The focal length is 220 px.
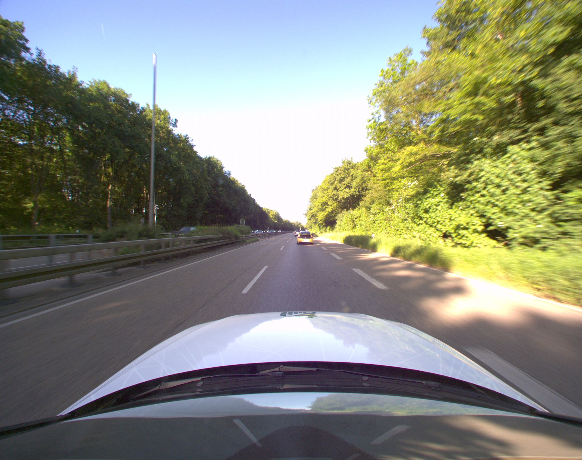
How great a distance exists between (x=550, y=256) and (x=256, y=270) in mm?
8245

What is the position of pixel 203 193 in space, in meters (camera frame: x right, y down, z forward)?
(-19.46, -7.44, 46.05)

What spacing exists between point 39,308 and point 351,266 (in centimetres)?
879

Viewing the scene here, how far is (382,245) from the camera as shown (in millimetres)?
14949

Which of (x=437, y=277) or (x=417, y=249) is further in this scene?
(x=417, y=249)

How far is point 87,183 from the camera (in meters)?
26.4

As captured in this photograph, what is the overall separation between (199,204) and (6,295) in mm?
47983

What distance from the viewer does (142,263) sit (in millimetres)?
8572

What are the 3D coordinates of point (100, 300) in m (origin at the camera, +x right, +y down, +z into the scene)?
(-4.37, 1.58, 4.89)

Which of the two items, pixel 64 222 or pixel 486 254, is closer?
pixel 486 254

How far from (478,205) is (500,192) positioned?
1099 mm

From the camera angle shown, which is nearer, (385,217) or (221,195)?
(385,217)

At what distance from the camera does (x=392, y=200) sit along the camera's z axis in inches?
931

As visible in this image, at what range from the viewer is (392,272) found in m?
7.76

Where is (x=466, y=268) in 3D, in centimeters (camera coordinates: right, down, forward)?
(575, 133, 731)

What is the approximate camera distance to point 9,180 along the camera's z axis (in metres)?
29.1

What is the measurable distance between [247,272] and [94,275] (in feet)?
15.7

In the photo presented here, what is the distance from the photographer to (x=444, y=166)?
11276 mm

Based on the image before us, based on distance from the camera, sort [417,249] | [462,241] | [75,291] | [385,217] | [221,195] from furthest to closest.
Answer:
1. [221,195]
2. [385,217]
3. [462,241]
4. [417,249]
5. [75,291]

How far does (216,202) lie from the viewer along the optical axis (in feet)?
209

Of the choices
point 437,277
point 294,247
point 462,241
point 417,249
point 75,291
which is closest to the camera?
point 75,291

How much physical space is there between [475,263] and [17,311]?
37.5ft

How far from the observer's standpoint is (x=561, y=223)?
7.67 m
